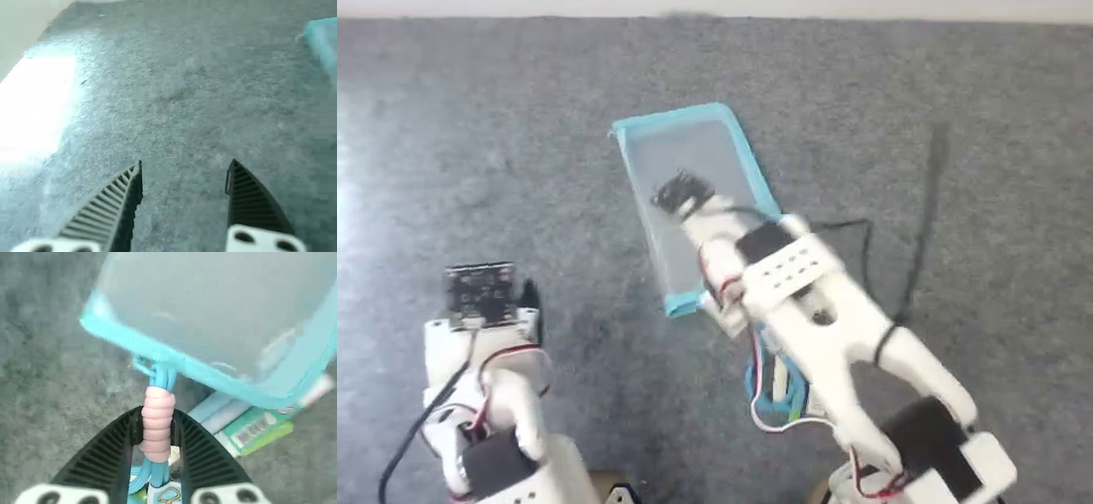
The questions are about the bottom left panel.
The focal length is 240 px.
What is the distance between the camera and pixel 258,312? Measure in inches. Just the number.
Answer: 5.6
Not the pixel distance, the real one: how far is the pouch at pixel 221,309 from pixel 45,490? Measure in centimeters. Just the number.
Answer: 12.1
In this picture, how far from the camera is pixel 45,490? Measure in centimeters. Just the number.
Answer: 7.1
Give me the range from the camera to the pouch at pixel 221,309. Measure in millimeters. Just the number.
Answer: 140
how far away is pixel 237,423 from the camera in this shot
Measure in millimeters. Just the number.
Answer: 153
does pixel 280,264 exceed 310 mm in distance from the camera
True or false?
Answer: false
